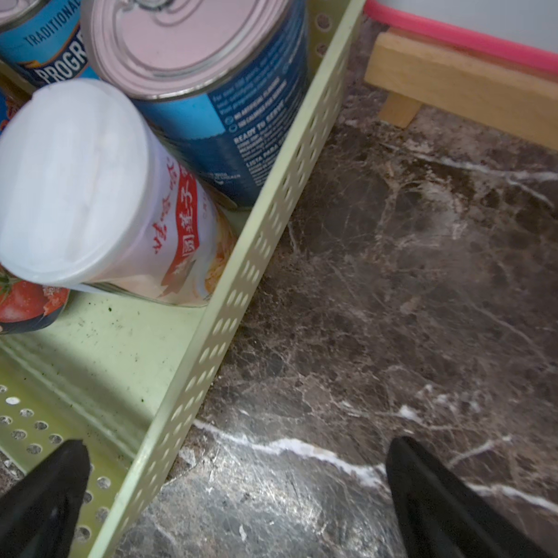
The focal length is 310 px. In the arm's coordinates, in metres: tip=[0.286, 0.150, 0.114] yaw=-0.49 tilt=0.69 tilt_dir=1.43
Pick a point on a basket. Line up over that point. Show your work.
Basket: at (108, 378)
Spot straight below the gripper: (280, 399)
Gap right in the picture: about -0.124 m
Gap up in the picture: about 0.007 m
Picture right, in the arm's axes = (cos(yaw), sin(yaw)) = (cos(-0.49), sin(-0.49)) = (0.882, -0.471)
Picture up, in the arm's axes = (-sin(yaw), cos(yaw)) = (0.471, 0.882)
Move = gap right * picture right + gap up * picture up = -0.124 * (0.882, -0.471) + 0.007 * (0.471, 0.882) = (-0.106, 0.065) m
Target = tip + move = (0.286, 0.150) + (-0.106, 0.065) = (0.180, 0.215) m
Length of the move = sqrt((-0.106)^2 + 0.065^2) = 0.124 m
Lined up before moving (within 0.02 m)? 0.124 >= 0.02, so no
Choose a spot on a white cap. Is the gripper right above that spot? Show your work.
White cap: at (67, 181)
Spot straight below the gripper: (280, 399)
Gap right in the picture: about -0.048 m
Gap up in the picture: about 0.077 m
Picture right, in the arm's axes = (cos(yaw), sin(yaw)) = (cos(-0.49), sin(-0.49)) = (0.882, -0.471)
Picture up, in the arm's axes = (-sin(yaw), cos(yaw)) = (0.471, 0.882)
Move = gap right * picture right + gap up * picture up = -0.048 * (0.882, -0.471) + 0.077 * (0.471, 0.882) = (-0.006, 0.091) m
Target = tip + move = (0.286, 0.150) + (-0.006, 0.091) = (0.280, 0.241) m
Length of the move = sqrt((-0.006)^2 + 0.091^2) = 0.091 m
Lined up (within 0.02 m)? 0.091 >= 0.02, so no
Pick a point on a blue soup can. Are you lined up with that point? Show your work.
Blue soup can: at (30, 31)
Spot straight below the gripper: (280, 399)
Gap right in the picture: about -0.094 m
Gap up in the picture: about 0.159 m
Picture right, in the arm's axes = (cos(yaw), sin(yaw)) = (cos(-0.49), sin(-0.49)) = (0.882, -0.471)
Picture up, in the arm's axes = (-sin(yaw), cos(yaw)) = (0.471, 0.882)
Move = gap right * picture right + gap up * picture up = -0.094 * (0.882, -0.471) + 0.159 * (0.471, 0.882) = (-0.008, 0.185) m
Target = tip + move = (0.286, 0.150) + (-0.008, 0.185) = (0.278, 0.335) m
Length of the move = sqrt((-0.008)^2 + 0.185^2) = 0.185 m
Lined up (within 0.02 m)? 0.185 >= 0.02, so no
